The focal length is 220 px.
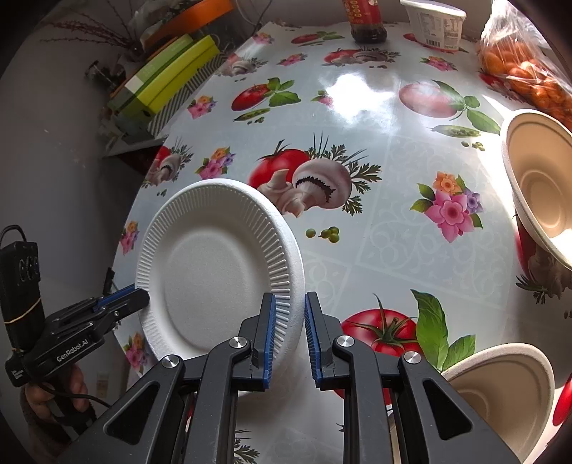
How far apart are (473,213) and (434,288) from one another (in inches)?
2.60

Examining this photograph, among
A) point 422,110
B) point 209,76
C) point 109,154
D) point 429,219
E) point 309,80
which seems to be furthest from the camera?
point 109,154

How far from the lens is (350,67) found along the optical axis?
0.22m

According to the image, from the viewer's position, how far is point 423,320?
11.3 centimetres

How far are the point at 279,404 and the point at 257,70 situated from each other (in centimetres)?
48.0

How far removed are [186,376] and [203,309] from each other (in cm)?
10.0

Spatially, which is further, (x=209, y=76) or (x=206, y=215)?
(x=209, y=76)

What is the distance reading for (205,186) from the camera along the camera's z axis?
15.9 cm

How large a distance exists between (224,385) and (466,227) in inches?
6.67

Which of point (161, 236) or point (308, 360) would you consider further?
point (161, 236)

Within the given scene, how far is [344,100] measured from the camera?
202mm

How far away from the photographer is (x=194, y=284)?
0.551 ft

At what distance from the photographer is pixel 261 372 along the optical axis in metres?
0.07

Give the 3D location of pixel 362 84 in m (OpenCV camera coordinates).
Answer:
(0.092, -0.190, 0.202)

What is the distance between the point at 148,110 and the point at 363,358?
1.847ft

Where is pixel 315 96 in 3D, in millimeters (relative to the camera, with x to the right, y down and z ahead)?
(35, -176, 221)

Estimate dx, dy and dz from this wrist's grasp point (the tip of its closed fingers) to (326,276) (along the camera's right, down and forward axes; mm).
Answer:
(27, -13, 19)

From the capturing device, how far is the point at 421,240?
130 millimetres

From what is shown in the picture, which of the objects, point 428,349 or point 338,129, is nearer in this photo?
point 428,349

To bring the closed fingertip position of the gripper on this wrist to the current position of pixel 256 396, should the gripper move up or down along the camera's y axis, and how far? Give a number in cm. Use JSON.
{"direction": "down", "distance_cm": 7.9}

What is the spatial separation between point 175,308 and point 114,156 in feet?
3.41

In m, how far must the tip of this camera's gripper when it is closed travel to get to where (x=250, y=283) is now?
0.03

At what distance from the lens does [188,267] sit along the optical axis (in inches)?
6.83

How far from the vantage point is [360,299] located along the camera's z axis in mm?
134

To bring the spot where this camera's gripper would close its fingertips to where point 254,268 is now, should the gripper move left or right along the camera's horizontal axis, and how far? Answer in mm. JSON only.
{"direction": "left", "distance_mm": 23}

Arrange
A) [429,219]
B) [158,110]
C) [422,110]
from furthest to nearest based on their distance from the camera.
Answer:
[158,110], [422,110], [429,219]

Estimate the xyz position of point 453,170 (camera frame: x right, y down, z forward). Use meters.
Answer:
(0.136, -0.058, 0.133)
